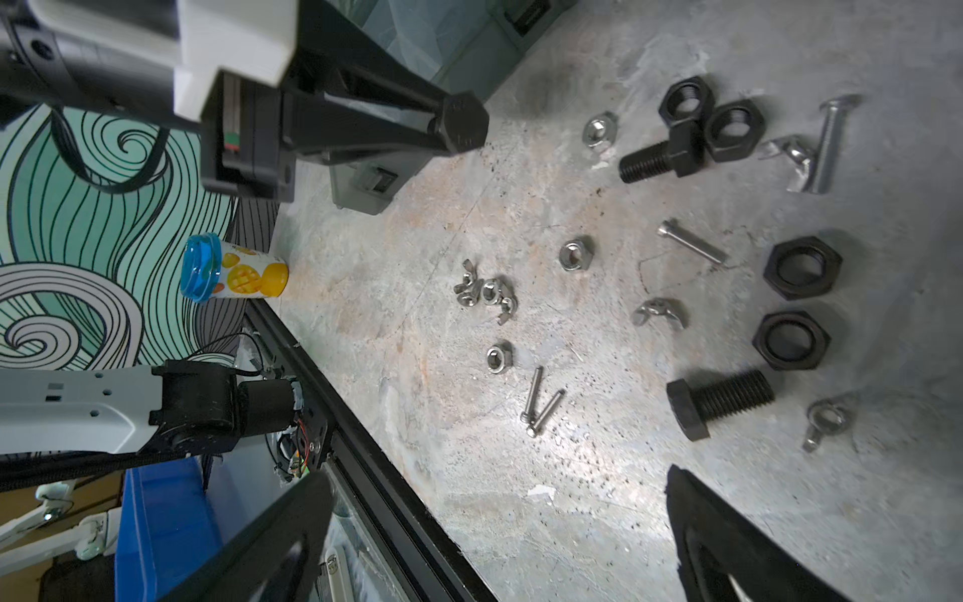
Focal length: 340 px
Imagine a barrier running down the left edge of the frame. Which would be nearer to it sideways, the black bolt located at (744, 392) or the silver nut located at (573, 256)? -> the silver nut
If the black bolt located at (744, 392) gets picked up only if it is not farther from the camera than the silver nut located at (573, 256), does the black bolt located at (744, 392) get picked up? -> yes
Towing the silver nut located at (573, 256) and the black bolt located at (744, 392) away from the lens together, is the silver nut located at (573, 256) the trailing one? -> no
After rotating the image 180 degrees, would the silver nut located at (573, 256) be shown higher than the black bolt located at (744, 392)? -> no
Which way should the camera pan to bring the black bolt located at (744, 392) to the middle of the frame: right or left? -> right
